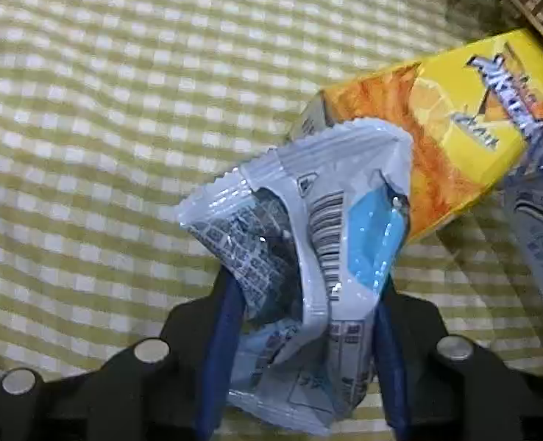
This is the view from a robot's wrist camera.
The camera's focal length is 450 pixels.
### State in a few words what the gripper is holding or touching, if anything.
A crumpled silver-and-blue packet

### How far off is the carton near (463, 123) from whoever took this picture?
About 15.4 cm.

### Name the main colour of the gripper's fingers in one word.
Black

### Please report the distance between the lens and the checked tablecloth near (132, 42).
About 16.0 cm.

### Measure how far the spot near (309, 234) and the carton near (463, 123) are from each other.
About 8.6 cm.

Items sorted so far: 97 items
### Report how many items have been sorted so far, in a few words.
97 items

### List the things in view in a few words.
Crumpled packet, yellow-orange carton, checked cloth, black gripper

